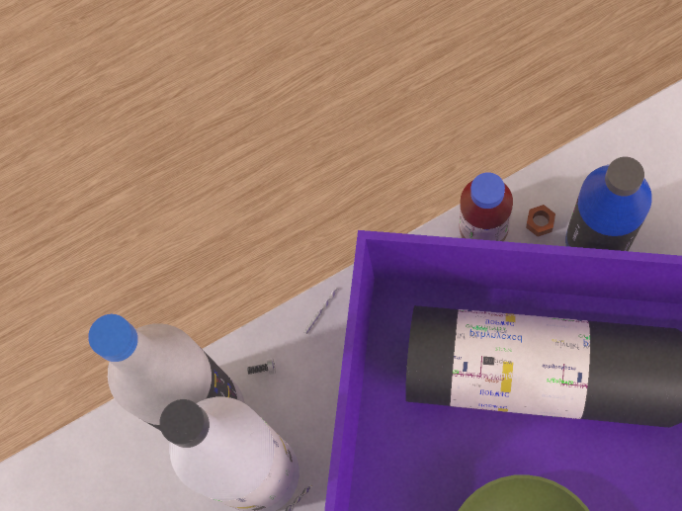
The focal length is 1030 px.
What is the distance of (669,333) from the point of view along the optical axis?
897 millimetres

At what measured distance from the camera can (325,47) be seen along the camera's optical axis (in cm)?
187.9

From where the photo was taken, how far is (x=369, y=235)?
0.906m

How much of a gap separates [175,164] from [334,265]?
34.5cm

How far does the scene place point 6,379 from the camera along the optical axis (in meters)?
1.739

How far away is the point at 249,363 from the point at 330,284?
0.364 feet

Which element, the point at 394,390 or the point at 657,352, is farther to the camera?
the point at 394,390

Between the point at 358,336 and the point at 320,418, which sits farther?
the point at 320,418

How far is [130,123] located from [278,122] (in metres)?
0.268

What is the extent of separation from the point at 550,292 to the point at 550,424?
127 millimetres

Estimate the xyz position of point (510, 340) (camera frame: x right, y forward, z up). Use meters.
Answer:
(0.147, 0.895, -0.074)

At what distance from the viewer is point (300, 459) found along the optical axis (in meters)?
0.970

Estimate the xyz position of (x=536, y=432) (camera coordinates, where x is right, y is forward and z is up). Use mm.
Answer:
(180, 954, -164)

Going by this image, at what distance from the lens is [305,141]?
1.824 m

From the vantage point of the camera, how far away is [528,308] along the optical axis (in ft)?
3.252

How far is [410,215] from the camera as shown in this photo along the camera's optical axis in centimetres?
176.1
